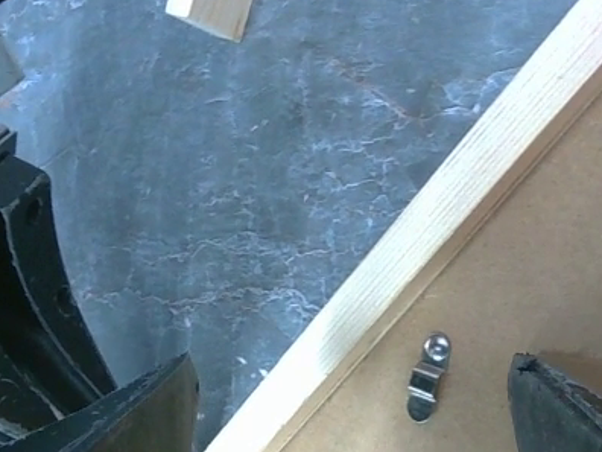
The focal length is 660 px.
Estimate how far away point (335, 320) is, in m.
0.180
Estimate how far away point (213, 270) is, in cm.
23.0
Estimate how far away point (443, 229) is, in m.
0.161
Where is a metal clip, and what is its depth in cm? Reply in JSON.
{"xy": [435, 355], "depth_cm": 17.0}
